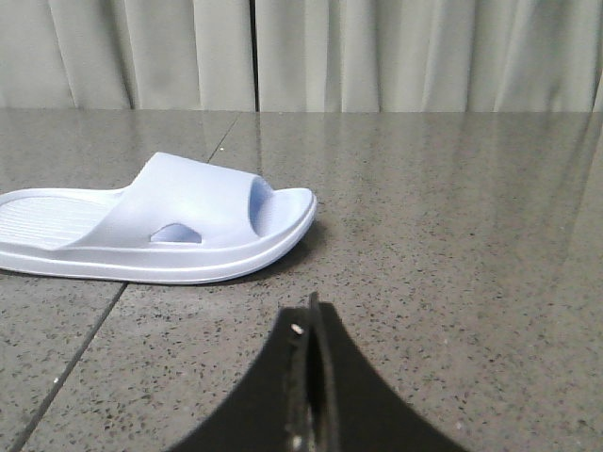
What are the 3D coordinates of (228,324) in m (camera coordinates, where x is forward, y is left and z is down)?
(0.257, 0.039, 0.061)

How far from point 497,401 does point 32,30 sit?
785 millimetres

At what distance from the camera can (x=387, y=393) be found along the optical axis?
0.247 feet

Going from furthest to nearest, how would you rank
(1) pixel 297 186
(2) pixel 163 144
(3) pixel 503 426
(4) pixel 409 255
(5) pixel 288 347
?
(2) pixel 163 144 > (1) pixel 297 186 > (4) pixel 409 255 > (3) pixel 503 426 > (5) pixel 288 347

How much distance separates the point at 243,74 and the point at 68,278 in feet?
1.622

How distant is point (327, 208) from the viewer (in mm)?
398

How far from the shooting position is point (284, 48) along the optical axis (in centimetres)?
69.3

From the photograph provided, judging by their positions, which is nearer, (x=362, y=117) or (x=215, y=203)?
(x=215, y=203)

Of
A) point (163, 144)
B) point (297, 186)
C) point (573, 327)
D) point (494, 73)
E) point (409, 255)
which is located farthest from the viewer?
point (494, 73)

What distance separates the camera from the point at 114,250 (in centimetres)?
28.8

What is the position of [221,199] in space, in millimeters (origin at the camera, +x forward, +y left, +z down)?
(306, 51, -10)

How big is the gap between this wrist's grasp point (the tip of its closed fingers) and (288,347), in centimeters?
2.7

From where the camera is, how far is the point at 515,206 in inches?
15.75

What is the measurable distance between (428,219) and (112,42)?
22.75 inches

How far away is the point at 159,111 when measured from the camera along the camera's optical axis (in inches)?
29.17

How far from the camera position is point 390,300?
0.276 meters

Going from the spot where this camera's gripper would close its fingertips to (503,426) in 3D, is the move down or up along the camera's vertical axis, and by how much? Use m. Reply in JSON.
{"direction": "down", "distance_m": 0.056}

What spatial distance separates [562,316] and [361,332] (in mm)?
115

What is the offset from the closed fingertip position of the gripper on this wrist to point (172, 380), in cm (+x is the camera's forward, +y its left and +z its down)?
(10.3, 6.2, 4.6)

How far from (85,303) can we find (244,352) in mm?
108

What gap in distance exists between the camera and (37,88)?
0.744 meters

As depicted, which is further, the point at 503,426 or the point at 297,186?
the point at 297,186

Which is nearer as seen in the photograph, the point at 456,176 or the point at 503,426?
the point at 503,426

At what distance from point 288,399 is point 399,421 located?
18 millimetres

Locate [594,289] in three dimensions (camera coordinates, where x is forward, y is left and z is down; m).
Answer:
(0.287, -0.181, 0.046)

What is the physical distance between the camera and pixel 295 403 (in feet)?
0.243

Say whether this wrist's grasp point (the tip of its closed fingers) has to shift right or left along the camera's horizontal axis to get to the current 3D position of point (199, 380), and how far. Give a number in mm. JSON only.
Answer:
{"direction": "left", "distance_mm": 50}
